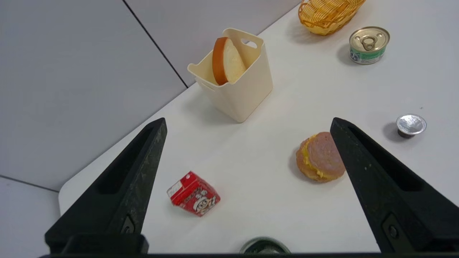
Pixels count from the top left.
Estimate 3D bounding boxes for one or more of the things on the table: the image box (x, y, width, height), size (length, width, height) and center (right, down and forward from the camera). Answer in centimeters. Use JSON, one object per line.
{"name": "silver coffee capsule", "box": [396, 114, 30, 24], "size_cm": [3.5, 3.2, 2.4], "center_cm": [27.4, 0.0, 34.9]}
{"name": "red milk carton", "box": [167, 171, 53, 46], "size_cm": [5.4, 3.4, 8.8], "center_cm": [-4.9, 10.9, 37.1]}
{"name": "tin can", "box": [349, 27, 41, 37], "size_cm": [6.8, 6.3, 3.5], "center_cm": [26.5, -15.6, 44.2]}

